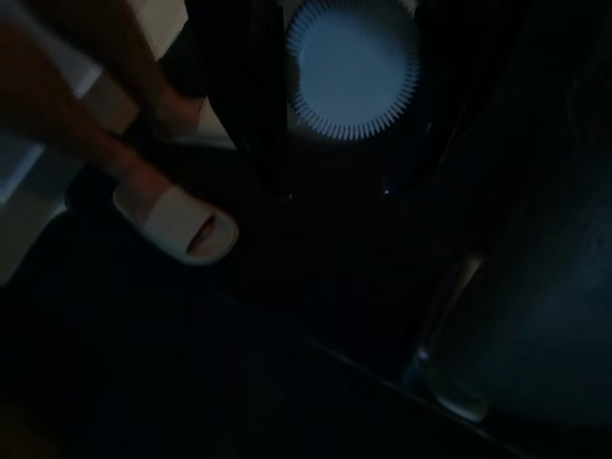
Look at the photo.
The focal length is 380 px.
Operator: Which is the closer of the two, point 202,235 or point 346,22?
Robot: point 346,22
Operator: Between point 185,182 and point 326,123, which is nearer the lens?
Robot: point 326,123
Operator: How far off is the round white ribbed lid @ 353,69 from whoever took this picture, in meters? Just the number.
Robot: 0.075
